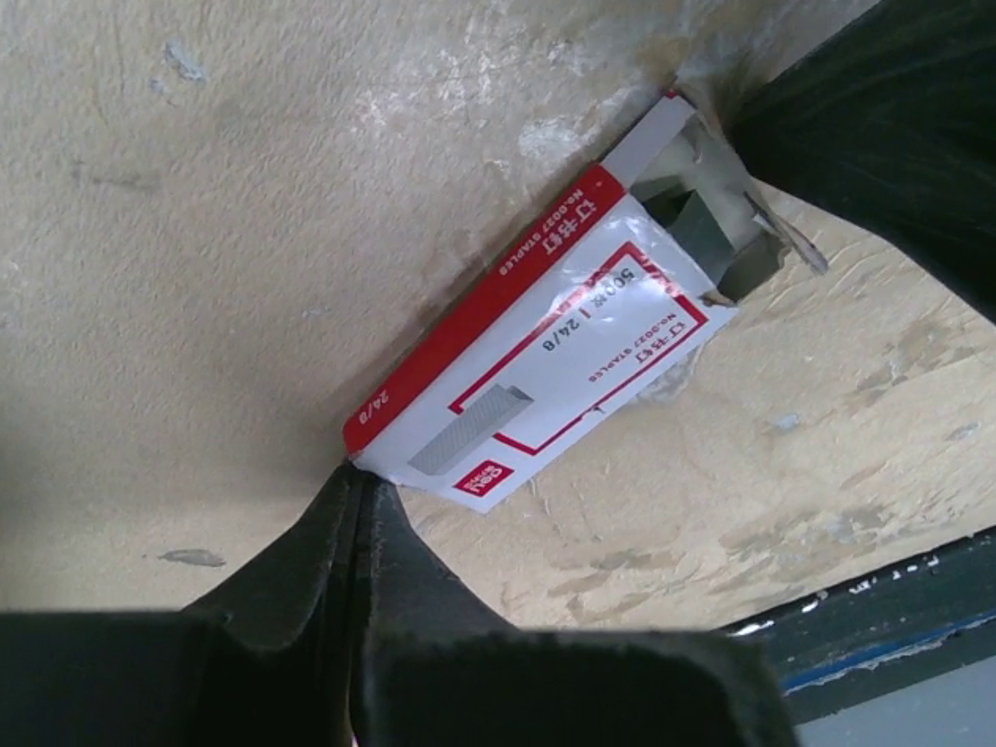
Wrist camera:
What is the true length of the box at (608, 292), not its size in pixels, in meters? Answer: 0.081 meters
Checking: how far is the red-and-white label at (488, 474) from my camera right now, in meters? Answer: 0.139 meters
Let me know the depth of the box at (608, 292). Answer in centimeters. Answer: 11.3 centimeters
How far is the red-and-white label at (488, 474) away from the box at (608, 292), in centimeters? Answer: 4.6 centimeters
